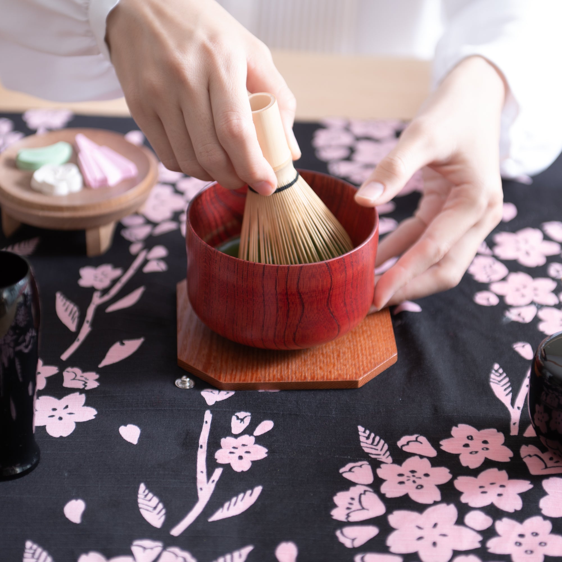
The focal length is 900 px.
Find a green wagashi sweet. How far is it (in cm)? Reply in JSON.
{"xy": [43, 156], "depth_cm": 66.9}
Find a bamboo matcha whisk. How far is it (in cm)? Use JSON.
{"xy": [287, 206], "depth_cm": 55.5}
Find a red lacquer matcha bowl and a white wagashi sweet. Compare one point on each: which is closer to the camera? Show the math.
Red lacquer matcha bowl: at (278, 286), depth ≈ 51.6 cm
White wagashi sweet: at (57, 179), depth ≈ 64.4 cm
Compare the depths: 51.6 < 64.4
Closer: red lacquer matcha bowl
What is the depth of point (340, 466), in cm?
50.8
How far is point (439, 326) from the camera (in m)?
0.606
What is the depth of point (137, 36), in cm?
54.4
